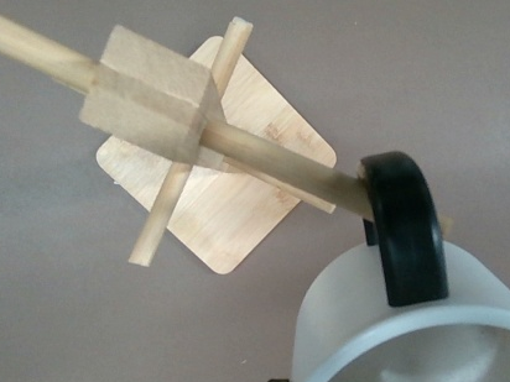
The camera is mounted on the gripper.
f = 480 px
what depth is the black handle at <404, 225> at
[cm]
Looks like 11.9 centimetres.
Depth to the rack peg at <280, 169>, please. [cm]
Estimated at 16.6 centimetres.
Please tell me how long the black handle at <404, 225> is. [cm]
close to 4.1 centimetres
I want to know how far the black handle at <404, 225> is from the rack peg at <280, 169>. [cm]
Somewhere around 6.2 centimetres.
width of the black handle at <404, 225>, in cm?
Looks like 1.6 centimetres.
